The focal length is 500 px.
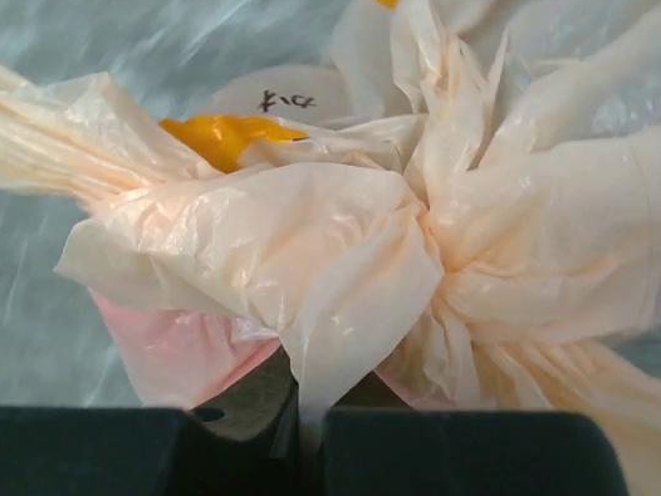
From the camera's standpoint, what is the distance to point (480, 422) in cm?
3.3

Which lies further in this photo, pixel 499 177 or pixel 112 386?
pixel 112 386

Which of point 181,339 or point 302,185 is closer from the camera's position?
point 302,185

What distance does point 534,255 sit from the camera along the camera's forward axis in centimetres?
16.4

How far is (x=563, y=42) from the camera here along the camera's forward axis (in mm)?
208

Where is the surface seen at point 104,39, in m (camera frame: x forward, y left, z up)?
(0.264, 0.119, 0.110)

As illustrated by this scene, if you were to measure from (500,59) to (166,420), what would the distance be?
0.700 ft

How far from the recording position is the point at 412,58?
0.21 meters

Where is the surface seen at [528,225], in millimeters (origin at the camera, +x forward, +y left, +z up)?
(163, -66, 7)

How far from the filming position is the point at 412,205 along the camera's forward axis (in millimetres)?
161

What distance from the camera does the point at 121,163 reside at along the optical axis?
0.16 metres

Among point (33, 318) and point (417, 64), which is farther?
point (33, 318)

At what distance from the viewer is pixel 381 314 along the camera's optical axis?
0.412ft

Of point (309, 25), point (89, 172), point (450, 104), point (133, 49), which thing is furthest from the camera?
point (133, 49)

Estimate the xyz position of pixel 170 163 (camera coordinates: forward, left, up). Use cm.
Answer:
(15.8, 5.1, 2.7)

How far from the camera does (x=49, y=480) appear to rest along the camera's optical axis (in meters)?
0.03

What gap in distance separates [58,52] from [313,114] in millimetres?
157

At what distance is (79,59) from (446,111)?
20.0 centimetres

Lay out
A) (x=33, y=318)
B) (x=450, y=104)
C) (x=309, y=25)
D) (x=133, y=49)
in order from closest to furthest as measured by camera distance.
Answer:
1. (x=450, y=104)
2. (x=309, y=25)
3. (x=133, y=49)
4. (x=33, y=318)

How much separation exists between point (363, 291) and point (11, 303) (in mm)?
246

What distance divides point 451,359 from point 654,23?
163mm

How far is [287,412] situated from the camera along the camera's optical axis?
0.249ft

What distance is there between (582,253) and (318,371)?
11.4 centimetres
